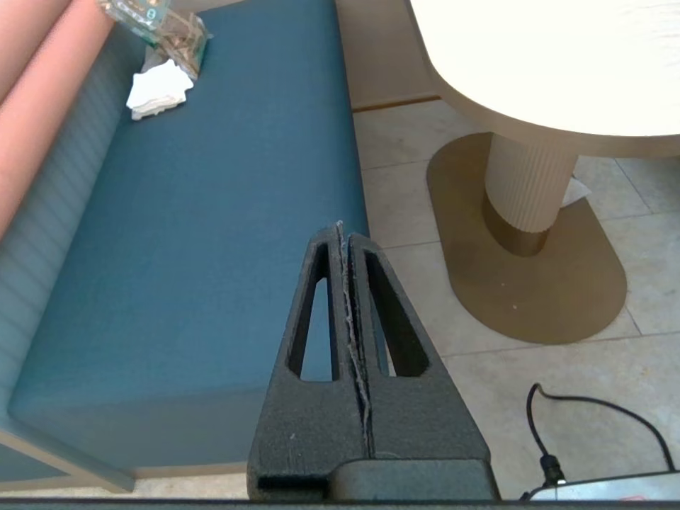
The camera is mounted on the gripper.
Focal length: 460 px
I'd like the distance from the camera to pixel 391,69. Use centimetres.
Approximately 167 centimetres
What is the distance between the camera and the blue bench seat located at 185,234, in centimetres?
Approximately 74 centimetres
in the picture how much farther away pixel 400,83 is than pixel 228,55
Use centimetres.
Approximately 61 centimetres
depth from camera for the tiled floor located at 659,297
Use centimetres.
Approximately 116 centimetres
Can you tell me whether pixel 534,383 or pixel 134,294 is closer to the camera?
Pixel 134,294
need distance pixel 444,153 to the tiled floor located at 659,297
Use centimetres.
Approximately 72 centimetres
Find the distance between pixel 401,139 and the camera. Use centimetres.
Approximately 162 centimetres
